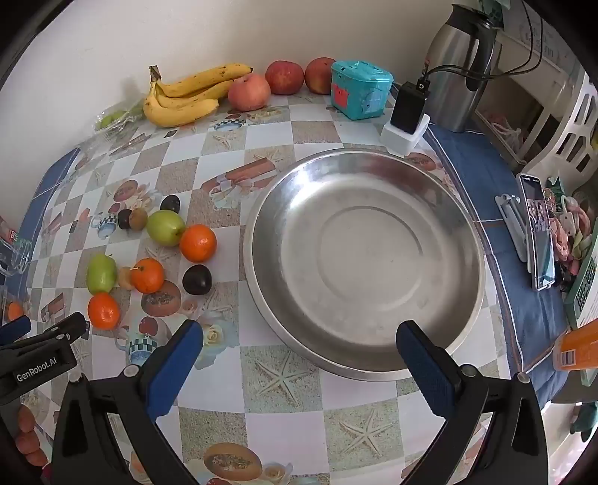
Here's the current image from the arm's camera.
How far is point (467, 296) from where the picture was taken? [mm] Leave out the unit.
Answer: 173
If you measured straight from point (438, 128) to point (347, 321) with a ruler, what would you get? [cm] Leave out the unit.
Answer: 39
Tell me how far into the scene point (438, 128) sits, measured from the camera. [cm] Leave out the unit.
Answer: 32
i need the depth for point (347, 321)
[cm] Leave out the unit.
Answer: 19
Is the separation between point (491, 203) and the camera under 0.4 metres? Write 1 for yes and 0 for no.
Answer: 1
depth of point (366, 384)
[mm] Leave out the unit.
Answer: 168
